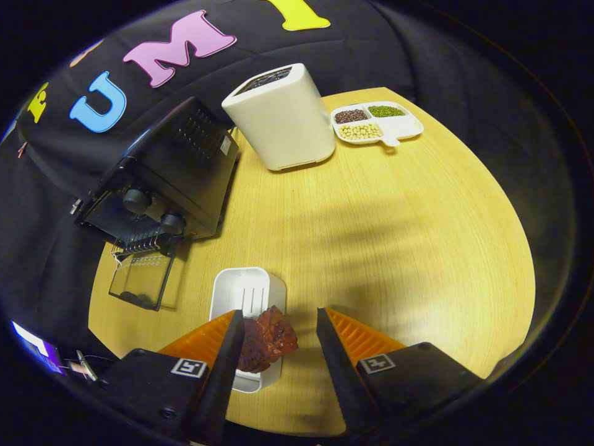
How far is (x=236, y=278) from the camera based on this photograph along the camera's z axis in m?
0.23

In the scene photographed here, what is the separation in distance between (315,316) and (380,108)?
1.442ft

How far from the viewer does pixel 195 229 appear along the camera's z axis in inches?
10.99

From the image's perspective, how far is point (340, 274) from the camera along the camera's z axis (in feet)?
0.68

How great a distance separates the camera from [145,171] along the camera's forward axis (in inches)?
7.17

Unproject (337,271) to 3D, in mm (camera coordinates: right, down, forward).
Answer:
(45, 59, 211)

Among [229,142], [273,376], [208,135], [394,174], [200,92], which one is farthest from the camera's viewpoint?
[200,92]

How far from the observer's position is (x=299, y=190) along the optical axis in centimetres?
30.1

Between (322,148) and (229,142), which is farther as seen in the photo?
(229,142)

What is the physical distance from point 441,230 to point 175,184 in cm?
33.2

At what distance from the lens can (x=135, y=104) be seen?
1.486 feet

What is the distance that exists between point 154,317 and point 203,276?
15.8 cm

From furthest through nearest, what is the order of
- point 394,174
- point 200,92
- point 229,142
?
1. point 200,92
2. point 229,142
3. point 394,174

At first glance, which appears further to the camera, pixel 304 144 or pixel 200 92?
pixel 200 92

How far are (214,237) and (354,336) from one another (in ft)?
0.93

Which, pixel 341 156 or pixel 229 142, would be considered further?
pixel 229 142

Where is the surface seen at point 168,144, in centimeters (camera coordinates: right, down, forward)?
(-17.1, -12.8, 21.7)

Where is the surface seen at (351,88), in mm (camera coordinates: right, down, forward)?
(216, -559, 561)

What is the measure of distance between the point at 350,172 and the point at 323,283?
183mm

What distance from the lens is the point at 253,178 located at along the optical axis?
0.36 meters

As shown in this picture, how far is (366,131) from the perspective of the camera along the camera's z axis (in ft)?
0.98

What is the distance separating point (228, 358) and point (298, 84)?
30.6cm

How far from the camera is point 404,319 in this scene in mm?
154
